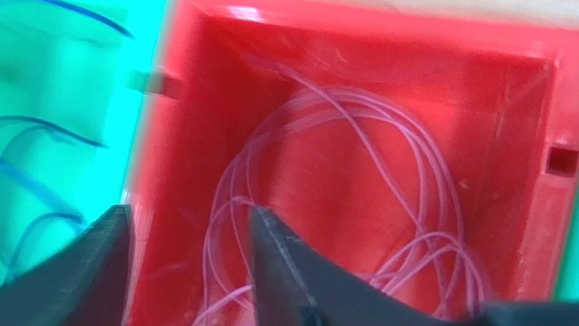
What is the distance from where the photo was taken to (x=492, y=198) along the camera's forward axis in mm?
202

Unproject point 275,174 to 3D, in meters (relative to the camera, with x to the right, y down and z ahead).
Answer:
(-0.007, 0.005, 0.239)

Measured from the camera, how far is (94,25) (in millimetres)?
226

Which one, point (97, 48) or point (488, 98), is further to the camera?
point (97, 48)

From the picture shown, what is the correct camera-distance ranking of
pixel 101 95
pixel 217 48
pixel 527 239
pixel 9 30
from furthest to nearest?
pixel 101 95 > pixel 9 30 > pixel 217 48 > pixel 527 239

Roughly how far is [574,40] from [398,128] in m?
0.086

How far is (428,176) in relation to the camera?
8.99 inches

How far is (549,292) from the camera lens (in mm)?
147

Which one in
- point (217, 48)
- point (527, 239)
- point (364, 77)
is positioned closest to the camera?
point (527, 239)

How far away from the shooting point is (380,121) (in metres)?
0.232

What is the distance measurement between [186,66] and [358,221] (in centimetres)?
10.1

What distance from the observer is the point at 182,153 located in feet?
0.598

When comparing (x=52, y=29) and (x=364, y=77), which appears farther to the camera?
(x=52, y=29)

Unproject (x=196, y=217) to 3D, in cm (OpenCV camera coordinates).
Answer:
(-3.7, 2.1, 21.1)

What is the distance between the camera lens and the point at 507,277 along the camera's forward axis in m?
0.155

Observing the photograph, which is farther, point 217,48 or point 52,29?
point 52,29

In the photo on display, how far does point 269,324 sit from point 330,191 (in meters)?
0.132

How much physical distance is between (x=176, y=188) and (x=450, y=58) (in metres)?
0.094

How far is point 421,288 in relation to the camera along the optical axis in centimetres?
22.5

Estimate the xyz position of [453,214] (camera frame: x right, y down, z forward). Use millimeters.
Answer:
(61, 20, 225)

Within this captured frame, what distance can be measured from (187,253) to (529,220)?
0.117m

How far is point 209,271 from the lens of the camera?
9.36 inches

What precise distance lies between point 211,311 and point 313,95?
4.06 inches
